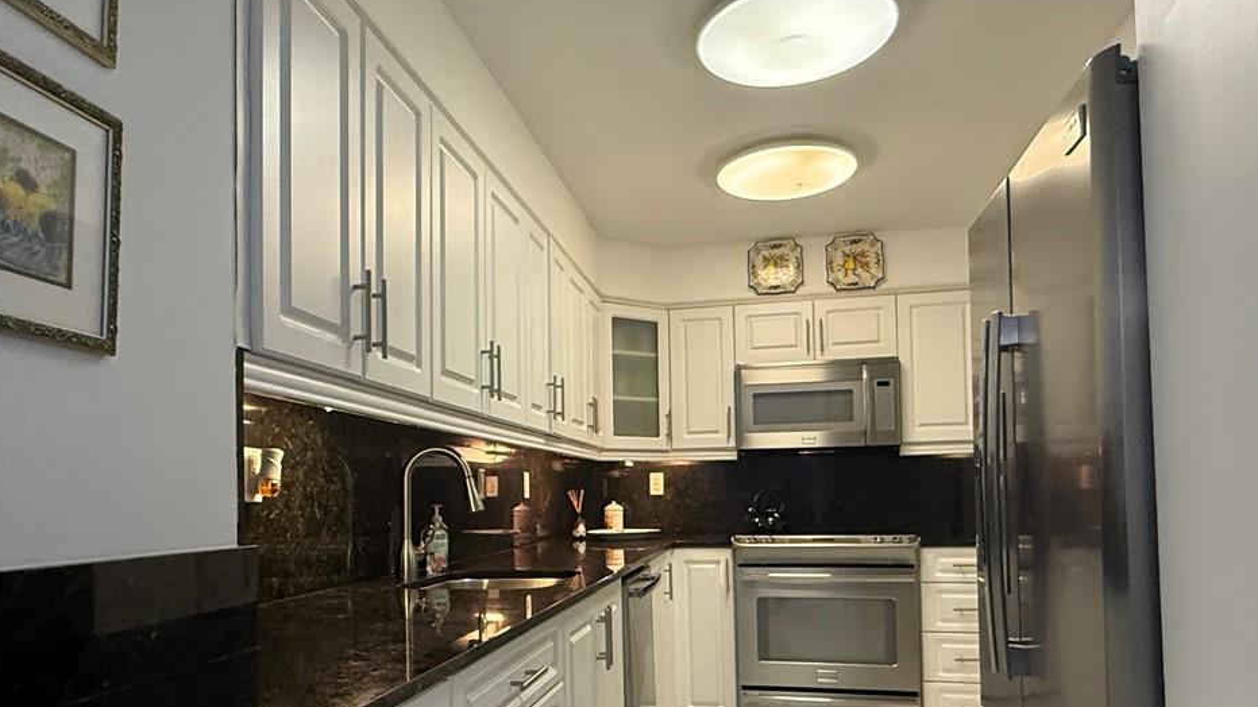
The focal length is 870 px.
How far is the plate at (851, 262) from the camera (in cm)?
414.9
